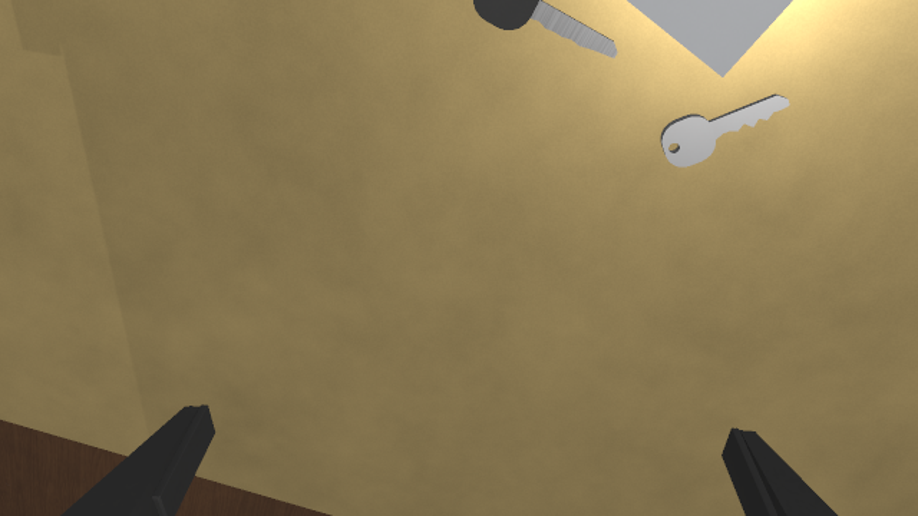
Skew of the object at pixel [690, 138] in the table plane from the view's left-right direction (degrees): 26
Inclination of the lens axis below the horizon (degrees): 61
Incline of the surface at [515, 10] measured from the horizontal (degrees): 0
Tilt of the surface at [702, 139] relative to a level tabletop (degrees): 0
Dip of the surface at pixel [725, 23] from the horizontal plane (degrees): 0
